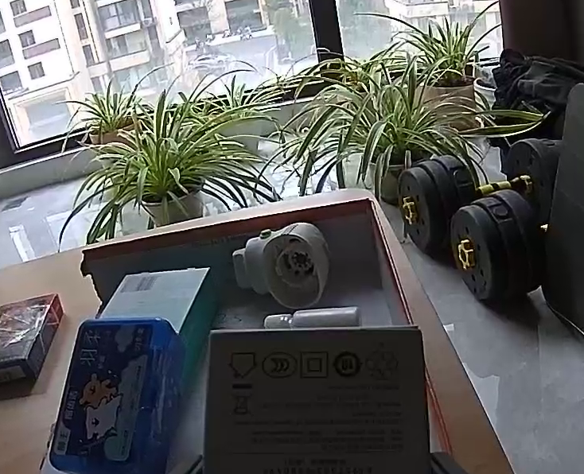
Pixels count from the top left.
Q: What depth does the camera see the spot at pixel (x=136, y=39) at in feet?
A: 6.1
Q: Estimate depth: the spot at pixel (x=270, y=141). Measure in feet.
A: 5.4
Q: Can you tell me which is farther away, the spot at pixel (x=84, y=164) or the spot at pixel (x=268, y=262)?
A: spot at pixel (x=84, y=164)
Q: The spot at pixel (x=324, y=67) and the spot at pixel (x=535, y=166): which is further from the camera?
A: spot at pixel (x=324, y=67)
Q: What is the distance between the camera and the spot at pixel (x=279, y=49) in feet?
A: 6.3
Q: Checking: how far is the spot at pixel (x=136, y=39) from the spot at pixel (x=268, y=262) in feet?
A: 5.6
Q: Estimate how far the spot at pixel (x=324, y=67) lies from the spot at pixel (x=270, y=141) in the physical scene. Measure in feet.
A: 1.4
